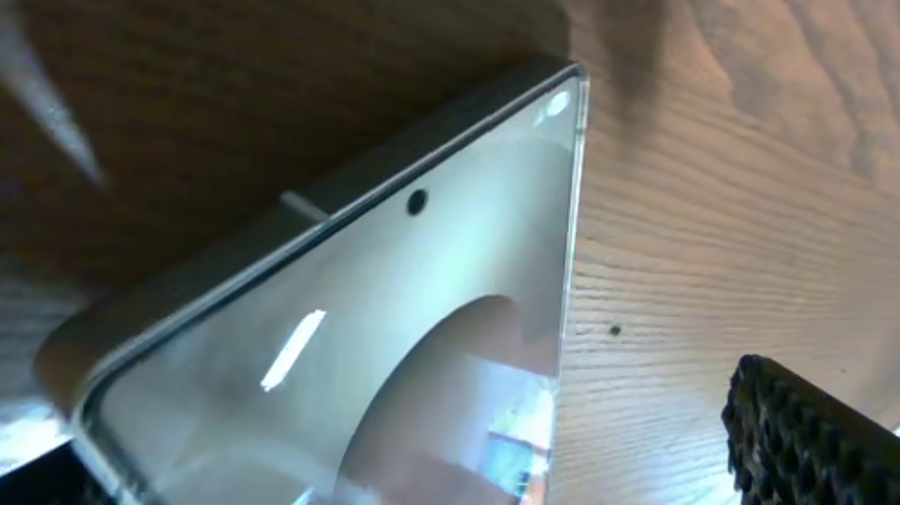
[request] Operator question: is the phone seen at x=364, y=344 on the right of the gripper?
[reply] No
